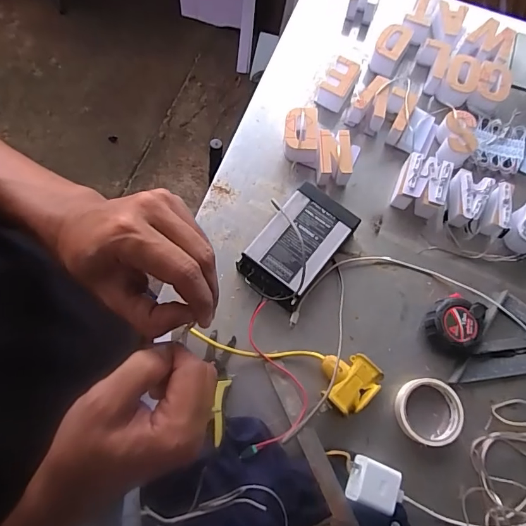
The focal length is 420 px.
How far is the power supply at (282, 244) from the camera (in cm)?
65.7
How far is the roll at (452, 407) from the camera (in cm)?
59.6
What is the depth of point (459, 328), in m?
0.62
